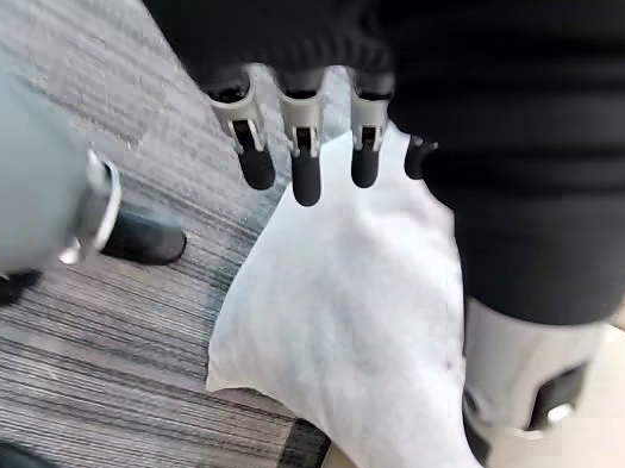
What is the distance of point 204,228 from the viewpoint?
507mm

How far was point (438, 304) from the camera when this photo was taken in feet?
0.746

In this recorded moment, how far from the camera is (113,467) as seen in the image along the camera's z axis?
433 mm

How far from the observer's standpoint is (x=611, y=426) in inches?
8.86

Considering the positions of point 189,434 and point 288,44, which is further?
point 189,434

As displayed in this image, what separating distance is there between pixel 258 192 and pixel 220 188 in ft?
0.174

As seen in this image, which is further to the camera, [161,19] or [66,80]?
[66,80]

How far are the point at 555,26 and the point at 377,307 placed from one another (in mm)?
217

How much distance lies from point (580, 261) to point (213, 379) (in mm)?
484

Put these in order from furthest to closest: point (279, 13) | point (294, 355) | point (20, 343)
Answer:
point (20, 343) → point (294, 355) → point (279, 13)

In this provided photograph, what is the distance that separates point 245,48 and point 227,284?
1.497ft

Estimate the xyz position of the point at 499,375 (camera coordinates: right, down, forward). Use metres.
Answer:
(0.039, 0.029, 0.070)

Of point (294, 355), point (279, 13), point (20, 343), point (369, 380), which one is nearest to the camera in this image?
point (279, 13)

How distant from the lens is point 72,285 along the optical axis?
44.5 centimetres

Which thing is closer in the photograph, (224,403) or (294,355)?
(294,355)

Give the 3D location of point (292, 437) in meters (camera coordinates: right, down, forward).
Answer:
(-0.029, 0.296, 0.512)

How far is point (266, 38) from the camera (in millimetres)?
73

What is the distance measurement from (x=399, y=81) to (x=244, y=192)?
1.598 feet

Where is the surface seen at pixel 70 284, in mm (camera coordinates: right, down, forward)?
(-280, 59, 444)

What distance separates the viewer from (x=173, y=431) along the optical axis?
0.460 metres

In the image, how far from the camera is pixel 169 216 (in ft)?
1.619

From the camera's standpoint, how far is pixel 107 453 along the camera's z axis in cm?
43.3

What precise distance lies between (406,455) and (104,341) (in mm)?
392
